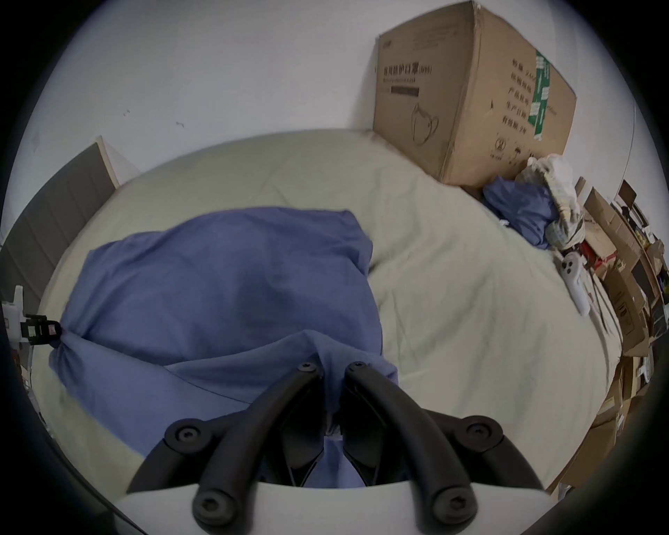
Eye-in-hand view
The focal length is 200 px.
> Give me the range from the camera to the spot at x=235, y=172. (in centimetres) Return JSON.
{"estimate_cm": 41.5}
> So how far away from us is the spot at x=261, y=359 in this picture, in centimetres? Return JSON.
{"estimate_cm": 12.3}
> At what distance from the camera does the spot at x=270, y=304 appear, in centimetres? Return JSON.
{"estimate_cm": 16.5}
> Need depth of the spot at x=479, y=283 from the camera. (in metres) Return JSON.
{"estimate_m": 0.208}
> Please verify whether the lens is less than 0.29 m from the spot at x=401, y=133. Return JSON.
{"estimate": false}
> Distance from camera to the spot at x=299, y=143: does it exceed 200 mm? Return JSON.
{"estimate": true}
